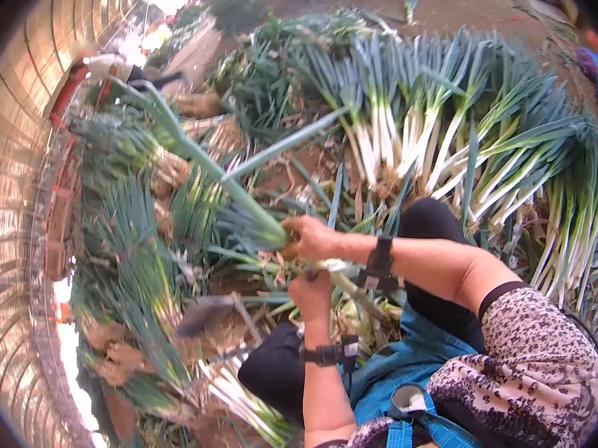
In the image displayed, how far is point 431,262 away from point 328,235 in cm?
16.6

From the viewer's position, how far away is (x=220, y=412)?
996 mm

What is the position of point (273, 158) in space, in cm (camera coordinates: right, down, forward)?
(-13.5, -34.4, 117.5)

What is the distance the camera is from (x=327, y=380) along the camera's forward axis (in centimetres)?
30.1

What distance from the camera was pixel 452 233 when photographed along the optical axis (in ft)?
1.09

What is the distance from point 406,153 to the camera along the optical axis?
0.74 metres

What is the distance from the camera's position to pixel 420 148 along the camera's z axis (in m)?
0.70

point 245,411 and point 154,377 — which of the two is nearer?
point 245,411

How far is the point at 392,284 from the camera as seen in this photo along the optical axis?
1.923 feet

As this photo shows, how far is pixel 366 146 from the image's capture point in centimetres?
87.3

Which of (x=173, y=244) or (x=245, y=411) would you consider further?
(x=173, y=244)

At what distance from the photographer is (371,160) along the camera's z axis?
83.7cm

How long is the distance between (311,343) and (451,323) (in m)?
0.24

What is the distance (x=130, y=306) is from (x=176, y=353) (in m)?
0.37

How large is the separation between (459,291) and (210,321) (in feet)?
3.14

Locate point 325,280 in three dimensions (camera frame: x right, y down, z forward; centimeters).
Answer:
(4.7, 10.0, 40.2)

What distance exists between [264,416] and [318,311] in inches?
23.53

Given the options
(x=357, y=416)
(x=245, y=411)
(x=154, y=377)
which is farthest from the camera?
(x=154, y=377)

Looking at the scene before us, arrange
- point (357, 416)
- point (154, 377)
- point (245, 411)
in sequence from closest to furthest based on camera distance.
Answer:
point (357, 416) → point (245, 411) → point (154, 377)

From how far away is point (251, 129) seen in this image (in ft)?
4.14

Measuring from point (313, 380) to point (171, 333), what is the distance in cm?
105.9

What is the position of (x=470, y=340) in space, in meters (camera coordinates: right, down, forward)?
(0.289, 0.196, 0.269)

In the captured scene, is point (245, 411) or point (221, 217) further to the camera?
point (221, 217)
